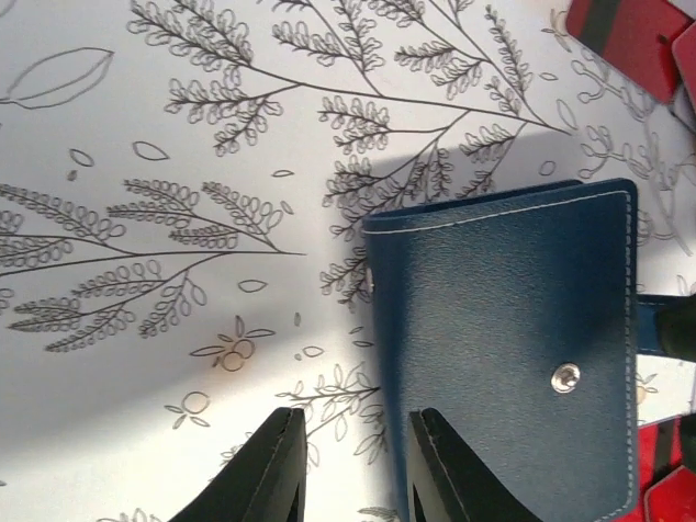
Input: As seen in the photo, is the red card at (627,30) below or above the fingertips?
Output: Above
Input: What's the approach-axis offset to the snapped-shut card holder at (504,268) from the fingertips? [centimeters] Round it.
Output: 3 centimeters
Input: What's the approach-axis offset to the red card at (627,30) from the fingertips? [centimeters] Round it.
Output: 9 centimeters
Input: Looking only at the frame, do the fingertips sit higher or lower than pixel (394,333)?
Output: Lower
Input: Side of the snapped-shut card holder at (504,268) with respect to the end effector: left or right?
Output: Right
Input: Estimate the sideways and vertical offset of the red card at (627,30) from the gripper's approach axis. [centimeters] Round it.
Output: Right: 8 centimeters; up: 8 centimeters
